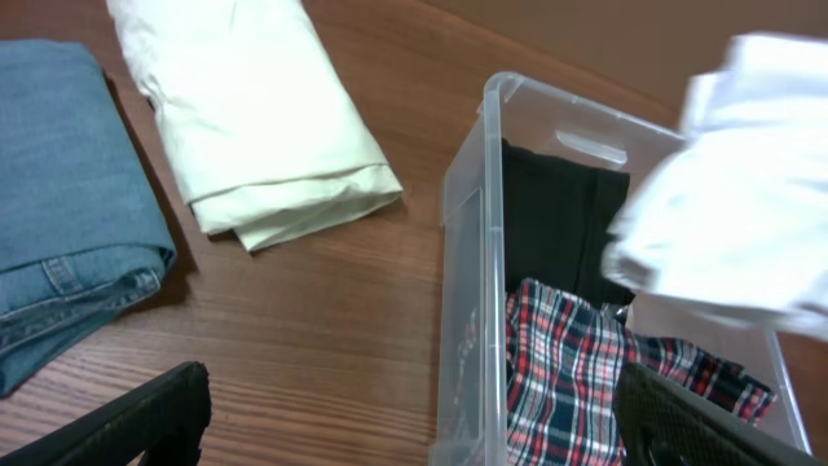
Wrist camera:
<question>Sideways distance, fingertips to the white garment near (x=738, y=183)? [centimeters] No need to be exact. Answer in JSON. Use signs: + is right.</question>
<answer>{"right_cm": 20}</answer>
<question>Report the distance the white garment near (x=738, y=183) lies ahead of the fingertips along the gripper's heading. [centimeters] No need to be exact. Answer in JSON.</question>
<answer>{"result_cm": 18}</answer>
